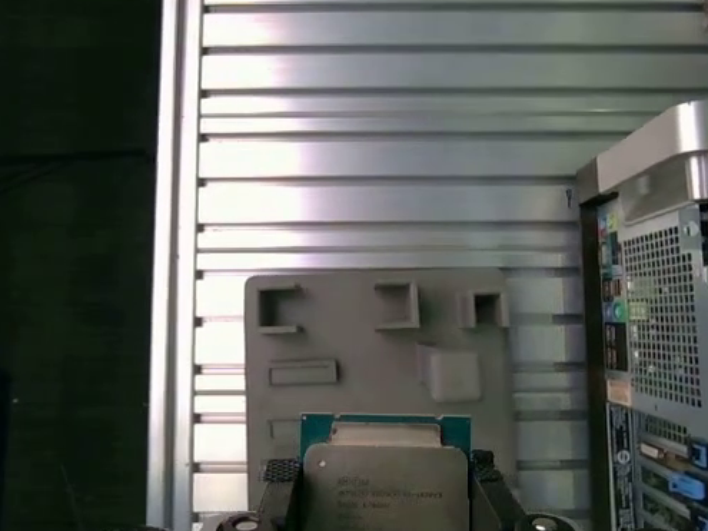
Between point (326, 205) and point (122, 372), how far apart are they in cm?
100.4

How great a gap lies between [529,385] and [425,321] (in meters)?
0.10

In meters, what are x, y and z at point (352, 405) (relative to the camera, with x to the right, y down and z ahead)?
(-0.001, 0.114, 0.463)

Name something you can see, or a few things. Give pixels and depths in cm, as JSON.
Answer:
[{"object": "open computer case", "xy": [674, 325], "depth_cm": 35.7}, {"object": "ribbed aluminium table", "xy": [381, 98], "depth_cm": 49.8}, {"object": "grey fixture plate", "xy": [381, 355], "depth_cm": 46.9}, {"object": "cpu", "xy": [384, 518], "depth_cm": 14.9}]

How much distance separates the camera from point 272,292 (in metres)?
0.47

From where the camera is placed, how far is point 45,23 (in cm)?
139.7

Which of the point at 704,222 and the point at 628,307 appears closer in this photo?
the point at 704,222

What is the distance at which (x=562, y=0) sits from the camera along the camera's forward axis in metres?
0.51

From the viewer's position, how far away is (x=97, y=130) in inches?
53.64

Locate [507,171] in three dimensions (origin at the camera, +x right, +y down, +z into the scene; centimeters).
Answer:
(13.3, -8.2, 49.2)

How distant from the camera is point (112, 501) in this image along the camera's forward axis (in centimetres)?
126.5

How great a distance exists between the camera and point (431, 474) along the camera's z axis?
0.15 metres

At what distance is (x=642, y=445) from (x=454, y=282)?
185mm

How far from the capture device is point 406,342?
0.47 m

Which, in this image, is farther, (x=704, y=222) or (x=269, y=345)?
(x=269, y=345)

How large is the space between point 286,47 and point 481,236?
23.9 cm

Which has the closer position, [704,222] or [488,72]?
[704,222]

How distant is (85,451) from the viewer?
1.28 metres
